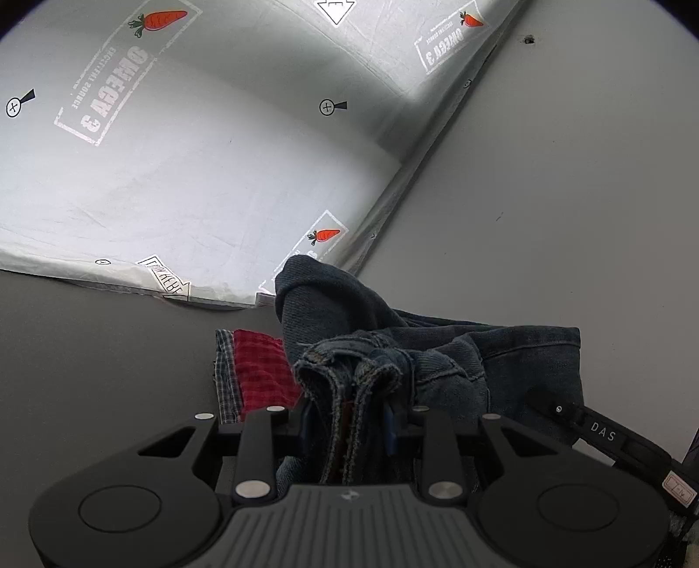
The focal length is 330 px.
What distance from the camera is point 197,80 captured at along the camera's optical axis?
1.022ft

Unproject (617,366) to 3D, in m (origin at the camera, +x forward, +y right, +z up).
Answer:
(0.292, 0.327, -0.058)

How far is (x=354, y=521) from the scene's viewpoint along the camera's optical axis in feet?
0.17

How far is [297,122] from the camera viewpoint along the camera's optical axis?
0.44 meters

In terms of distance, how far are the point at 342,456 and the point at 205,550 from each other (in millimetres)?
87

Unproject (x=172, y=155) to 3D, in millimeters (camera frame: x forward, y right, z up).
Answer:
(375, -251, 233)

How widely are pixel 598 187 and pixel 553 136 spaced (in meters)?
0.12

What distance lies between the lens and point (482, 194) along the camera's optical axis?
0.48 m

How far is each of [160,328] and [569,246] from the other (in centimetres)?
63.6

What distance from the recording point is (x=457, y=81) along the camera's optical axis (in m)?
0.51

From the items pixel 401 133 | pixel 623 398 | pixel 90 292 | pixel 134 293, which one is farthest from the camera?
pixel 401 133

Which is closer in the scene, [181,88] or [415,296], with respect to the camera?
[181,88]

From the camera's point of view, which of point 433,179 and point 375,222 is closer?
point 433,179

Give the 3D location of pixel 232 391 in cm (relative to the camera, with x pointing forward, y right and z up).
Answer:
(40.9, -15.4, -9.8)

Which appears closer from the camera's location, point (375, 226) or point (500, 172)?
point (500, 172)

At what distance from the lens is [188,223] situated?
0.47m

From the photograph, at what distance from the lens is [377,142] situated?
54.5 centimetres

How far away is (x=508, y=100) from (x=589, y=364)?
18.85 inches

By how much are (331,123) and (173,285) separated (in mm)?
404

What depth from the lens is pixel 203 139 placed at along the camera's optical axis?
382 millimetres

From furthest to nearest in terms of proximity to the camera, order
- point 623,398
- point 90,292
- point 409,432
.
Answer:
point 90,292
point 623,398
point 409,432

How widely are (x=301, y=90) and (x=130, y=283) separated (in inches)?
17.07

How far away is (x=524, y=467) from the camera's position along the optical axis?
0.205 feet
